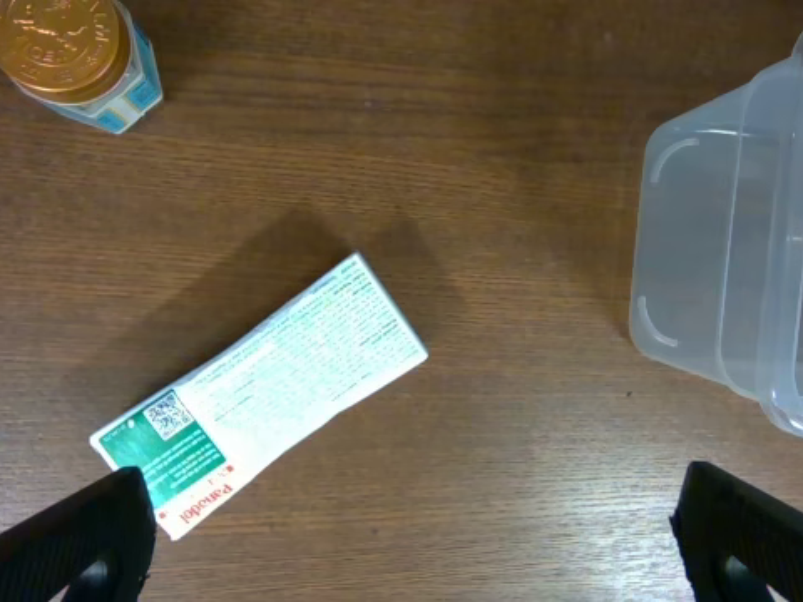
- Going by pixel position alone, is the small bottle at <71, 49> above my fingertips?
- yes
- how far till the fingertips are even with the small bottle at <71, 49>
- 11.0 cm
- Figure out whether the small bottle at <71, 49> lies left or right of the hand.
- left
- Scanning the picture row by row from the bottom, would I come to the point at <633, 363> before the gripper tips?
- no
